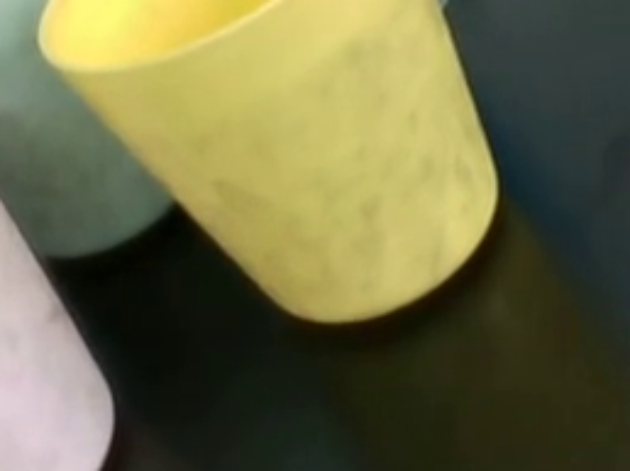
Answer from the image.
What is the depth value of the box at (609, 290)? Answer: I can't see the box here.
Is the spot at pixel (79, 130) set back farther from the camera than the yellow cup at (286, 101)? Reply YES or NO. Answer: YES.
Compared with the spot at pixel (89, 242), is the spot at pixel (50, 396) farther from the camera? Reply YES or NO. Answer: NO.
